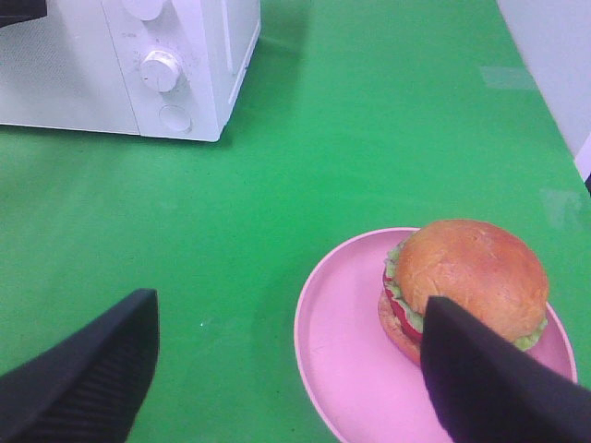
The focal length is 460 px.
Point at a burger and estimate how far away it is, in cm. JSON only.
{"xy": [462, 286], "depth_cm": 32.7}
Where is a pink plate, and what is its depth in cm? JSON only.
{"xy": [341, 360], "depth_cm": 38.1}
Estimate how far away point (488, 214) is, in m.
0.491
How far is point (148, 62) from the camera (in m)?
0.445
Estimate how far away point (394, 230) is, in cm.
44.0
